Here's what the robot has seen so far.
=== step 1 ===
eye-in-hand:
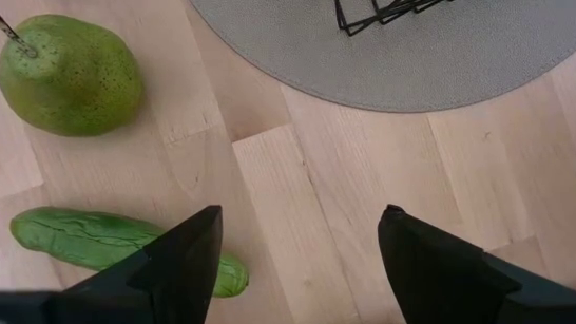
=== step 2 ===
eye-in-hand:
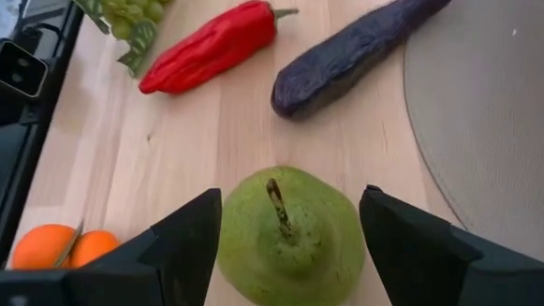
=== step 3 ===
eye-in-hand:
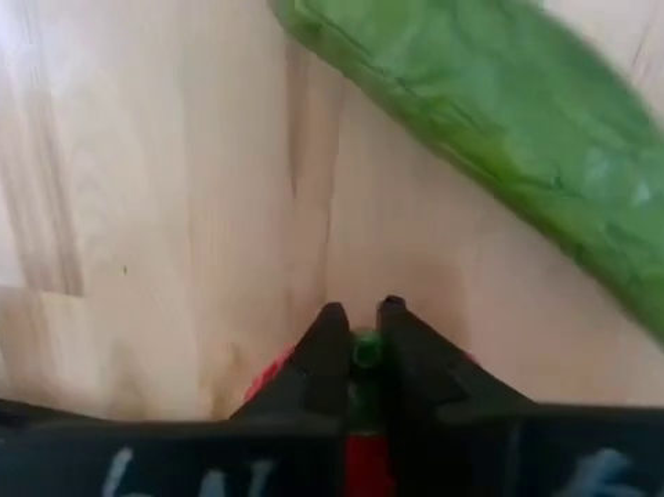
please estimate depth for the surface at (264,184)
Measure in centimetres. 14.6 centimetres.
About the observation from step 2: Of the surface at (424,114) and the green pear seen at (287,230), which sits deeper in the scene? The surface at (424,114) is the farther one.
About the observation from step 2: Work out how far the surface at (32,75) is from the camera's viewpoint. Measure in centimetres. Around 29.2 centimetres.
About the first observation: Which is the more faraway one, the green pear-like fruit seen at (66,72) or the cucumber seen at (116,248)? The cucumber is farther.
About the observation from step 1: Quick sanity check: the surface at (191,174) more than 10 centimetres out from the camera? Yes
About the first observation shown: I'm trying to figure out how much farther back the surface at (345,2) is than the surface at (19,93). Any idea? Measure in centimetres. by 8.0 centimetres
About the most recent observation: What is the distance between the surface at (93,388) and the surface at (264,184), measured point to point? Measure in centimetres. Roughly 13.1 centimetres in a straight line.
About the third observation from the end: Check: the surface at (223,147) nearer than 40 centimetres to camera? Yes
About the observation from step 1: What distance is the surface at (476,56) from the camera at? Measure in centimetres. 26.0 centimetres from the camera.
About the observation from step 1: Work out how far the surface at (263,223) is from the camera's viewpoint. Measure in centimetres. That's 25.2 centimetres.
